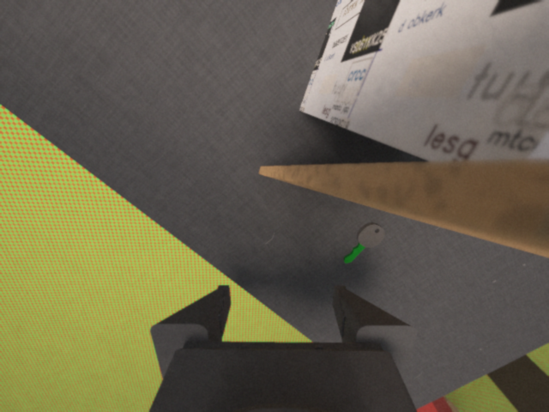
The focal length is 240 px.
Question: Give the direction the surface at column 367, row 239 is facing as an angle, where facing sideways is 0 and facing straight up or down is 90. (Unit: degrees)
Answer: about 90°

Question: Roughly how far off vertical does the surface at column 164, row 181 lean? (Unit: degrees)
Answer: about 90°

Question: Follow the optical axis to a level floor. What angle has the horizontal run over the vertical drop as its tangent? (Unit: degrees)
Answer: about 26°

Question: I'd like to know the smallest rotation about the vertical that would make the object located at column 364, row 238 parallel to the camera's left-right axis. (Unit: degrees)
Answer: about 54°

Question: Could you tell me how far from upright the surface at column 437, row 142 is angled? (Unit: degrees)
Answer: about 0°

